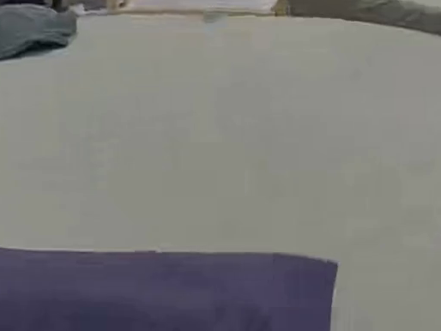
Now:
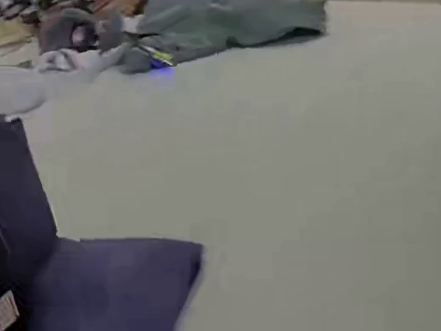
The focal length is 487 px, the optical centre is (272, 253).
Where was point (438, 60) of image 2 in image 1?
[146, 64]
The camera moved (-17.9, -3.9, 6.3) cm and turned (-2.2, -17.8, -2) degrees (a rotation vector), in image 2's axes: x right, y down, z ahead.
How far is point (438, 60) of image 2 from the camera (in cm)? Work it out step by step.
Same point in image 1: (146, 64)
Lens distortion: too large to triangulate
Depth by eye ≈ 57.4 cm
